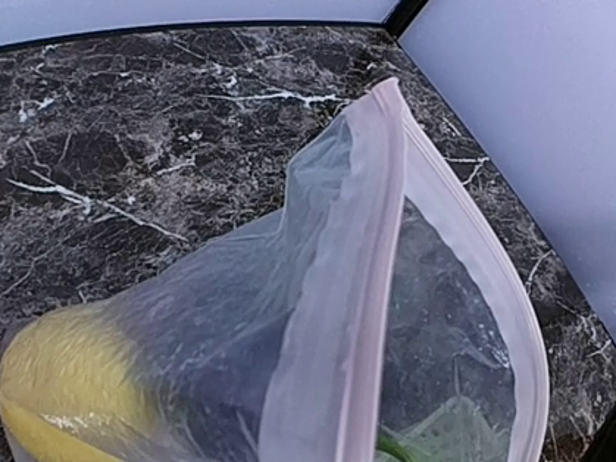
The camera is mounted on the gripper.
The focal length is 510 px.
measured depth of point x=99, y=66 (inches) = 20
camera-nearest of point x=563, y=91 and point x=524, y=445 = point x=524, y=445
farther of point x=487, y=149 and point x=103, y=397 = point x=487, y=149
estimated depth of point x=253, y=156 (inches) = 21
